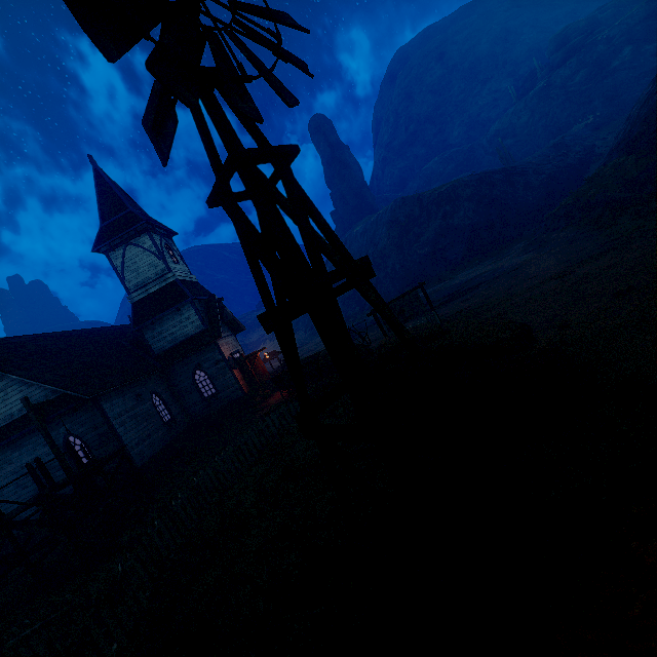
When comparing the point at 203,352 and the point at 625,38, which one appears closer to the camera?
the point at 203,352

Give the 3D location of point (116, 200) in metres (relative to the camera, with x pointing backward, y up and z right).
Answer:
(-21.47, 8.35, -13.85)

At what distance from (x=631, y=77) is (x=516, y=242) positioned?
35.9m

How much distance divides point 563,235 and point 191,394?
1068 inches

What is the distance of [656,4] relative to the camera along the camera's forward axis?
4419 cm

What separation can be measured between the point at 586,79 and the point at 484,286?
54.7 m

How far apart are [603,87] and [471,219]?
33.6 meters

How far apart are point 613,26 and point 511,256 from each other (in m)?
53.2

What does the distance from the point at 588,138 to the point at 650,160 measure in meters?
30.1

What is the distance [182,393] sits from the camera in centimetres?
2123

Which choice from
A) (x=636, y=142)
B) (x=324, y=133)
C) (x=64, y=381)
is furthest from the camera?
(x=324, y=133)

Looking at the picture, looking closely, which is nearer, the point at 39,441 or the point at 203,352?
the point at 39,441

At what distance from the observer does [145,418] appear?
17.6 meters

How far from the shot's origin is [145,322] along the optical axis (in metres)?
20.7

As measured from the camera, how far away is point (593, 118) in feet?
153

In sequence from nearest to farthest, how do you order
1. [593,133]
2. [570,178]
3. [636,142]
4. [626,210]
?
[626,210]
[636,142]
[570,178]
[593,133]

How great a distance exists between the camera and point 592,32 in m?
52.7

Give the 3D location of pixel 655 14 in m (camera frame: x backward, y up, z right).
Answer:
(-43.91, 41.92, 43.70)

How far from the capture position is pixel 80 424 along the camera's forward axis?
50.1 feet

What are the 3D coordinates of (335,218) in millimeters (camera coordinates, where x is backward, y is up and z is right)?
(-78062, 26224, 1586)

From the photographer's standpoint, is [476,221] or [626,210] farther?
[476,221]

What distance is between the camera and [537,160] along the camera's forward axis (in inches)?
1690

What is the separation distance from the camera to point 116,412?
15.9 meters
